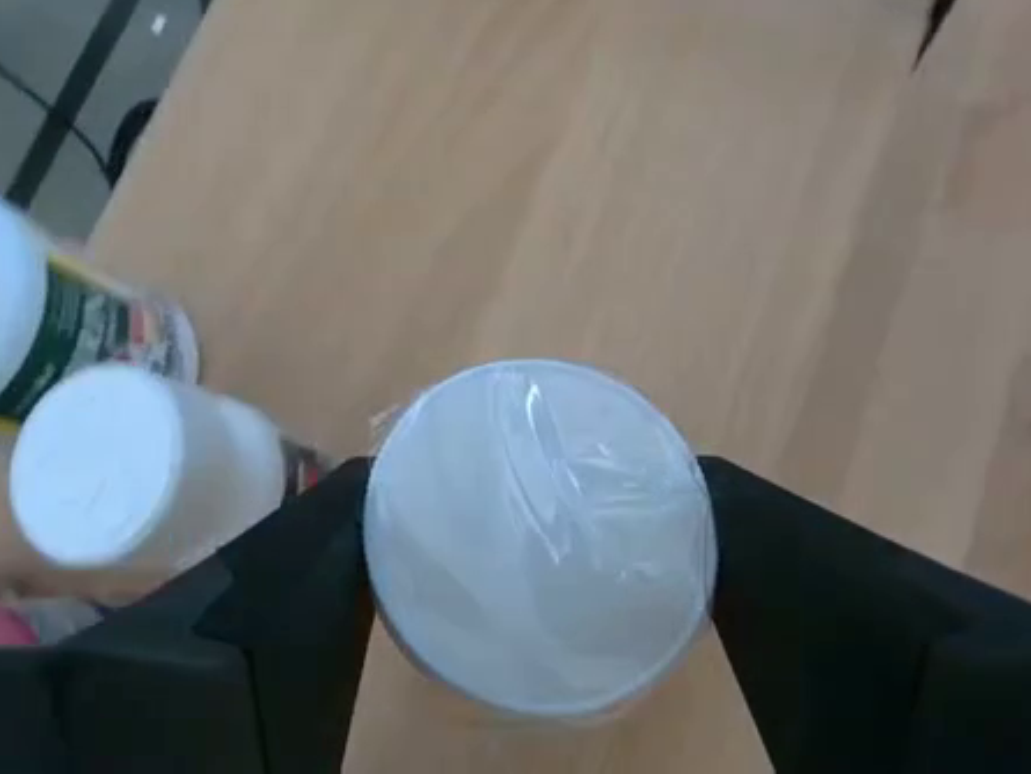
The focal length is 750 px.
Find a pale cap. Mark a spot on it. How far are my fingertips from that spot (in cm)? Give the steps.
Where the fingertips would meet: at (542, 495), depth: about 11.0 cm
Pale cap: at (534, 529), depth: about 9.0 cm
Ahead = object depth - fingertip depth = 9.0 - 11.0 = -2.0 cm
Right of the fingertips: about -0.3 cm
Down from the fingertips: about 0.1 cm
Total distance = sqrt(ahead^2 + right^2 + down^2) = sqrt((-2.0)^2 + (-0.3)^2 + 0.1^2) = 2.0 cm
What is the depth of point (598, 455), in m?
0.09
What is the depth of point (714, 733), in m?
0.28
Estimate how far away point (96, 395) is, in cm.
11.5
